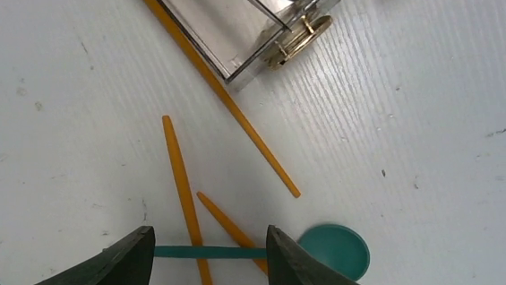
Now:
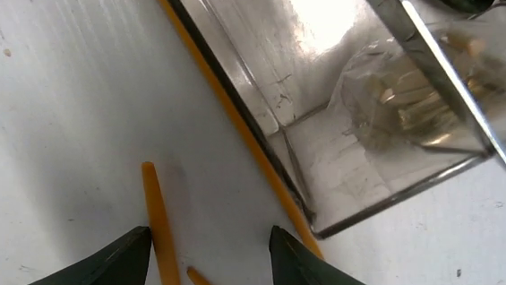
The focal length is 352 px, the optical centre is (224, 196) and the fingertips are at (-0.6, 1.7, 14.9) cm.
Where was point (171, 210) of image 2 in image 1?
[182, 150]
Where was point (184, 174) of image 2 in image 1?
[187, 122]
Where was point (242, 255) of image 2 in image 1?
[231, 177]
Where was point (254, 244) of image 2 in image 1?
[239, 168]
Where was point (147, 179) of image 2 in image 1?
[166, 127]
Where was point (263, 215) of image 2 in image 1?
[241, 146]
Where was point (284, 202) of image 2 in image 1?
[253, 137]
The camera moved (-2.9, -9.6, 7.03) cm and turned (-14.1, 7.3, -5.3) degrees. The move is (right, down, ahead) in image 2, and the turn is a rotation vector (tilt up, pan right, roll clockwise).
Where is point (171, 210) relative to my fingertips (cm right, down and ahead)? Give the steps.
Same point in image 1: (182, 150)
Lens distortion: small
Without the rotation = (182, 150) rotated by (14.1, -7.3, 5.3) degrees = (140, 48)
Shift in y = 48 − 210 = -162 px
Pixels from centre = 48 − 196 = -148 px
Depth = (focal length × move down − pixels from centre × move ahead) ÷ shift = (352 × (-9.6) − (-148) × 7.03) ÷ (-162) = (-3379.2 − (-1040.44)) ÷ (-162) = -2338.76 ÷ (-162) = 14.4 cm
Right of the camera = (x − centre x) × depth ÷ focal length = (171 − 224) × 14.4 ÷ 352 = -2.2 cm
Down from the camera = (y − centre y) × depth ÷ focal length = (210 − 196) × 14.4 ÷ 352 = 0.6 cm
From the fingertips = (right, down, depth) − fingertips = (-2.2, 0.6, 14.4) − (-0.6, 1.7, 14.9) = (-1.6, -1.1, -0.5) cm
Between the fingers? maybe
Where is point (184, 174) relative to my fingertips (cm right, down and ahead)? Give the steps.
Same point in image 1: (187, 122)
Lens distortion: small
Without the rotation = (187, 122) rotated by (14.1, -7.3, 5.3) degrees = (147, 16)
Shift in y = 16 − 174 = -158 px
Pixels from centre = 16 − 196 = -180 px
Depth = (focal length × move down − pixels from centre × move ahead) ÷ shift = (352 × (-9.6) − (-180) × 7.03) ÷ (-158) = (-3379.2 − (-1265.4)) ÷ (-158) = -2113.8 ÷ (-158) = 13.4 cm
Right of the camera = (x − centre x) × depth ÷ focal length = (184 − 224) × 13.4 ÷ 352 = -1.5 cm
Down from the camera = (y − centre y) × depth ÷ focal length = (174 − 196) × 13.4 ÷ 352 = -0.8 cm
From the fingertips = (right, down, depth) − fingertips = (-1.5, -0.8, 13.4) − (-0.6, 1.7, 14.9) = (-0.9, -2.5, -1.5) cm
Between the fingers? no
